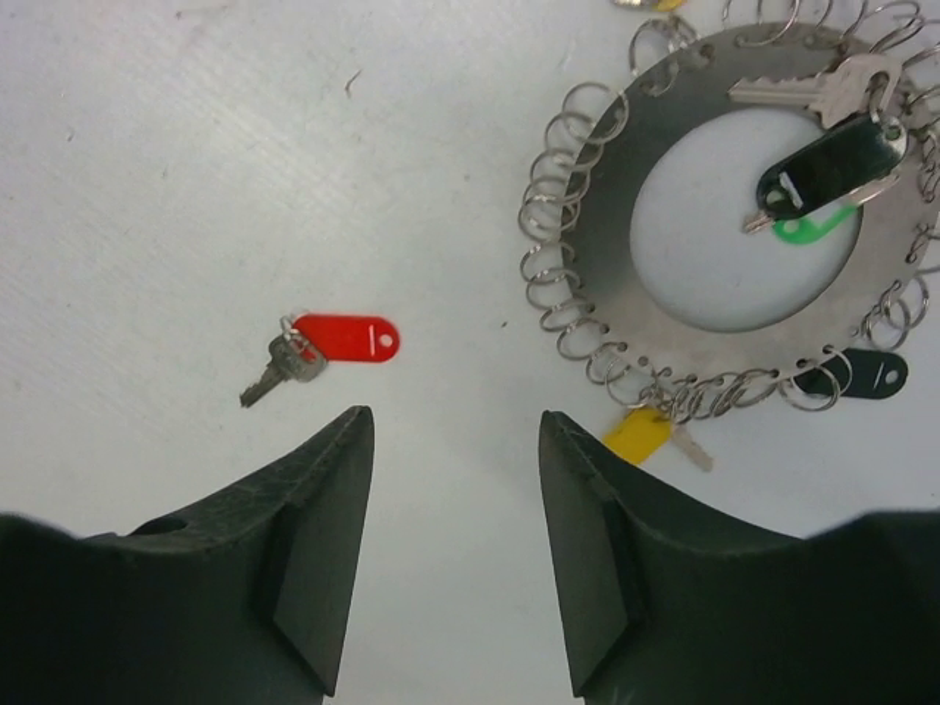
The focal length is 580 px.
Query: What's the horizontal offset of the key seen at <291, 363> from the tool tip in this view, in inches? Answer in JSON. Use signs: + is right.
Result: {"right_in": -3.0}
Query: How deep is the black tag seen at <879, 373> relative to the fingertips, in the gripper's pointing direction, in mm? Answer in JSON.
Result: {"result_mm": 67}
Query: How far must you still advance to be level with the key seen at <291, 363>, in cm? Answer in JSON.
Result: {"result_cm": 8.4}
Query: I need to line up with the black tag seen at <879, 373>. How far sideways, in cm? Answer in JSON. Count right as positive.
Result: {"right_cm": 17.8}
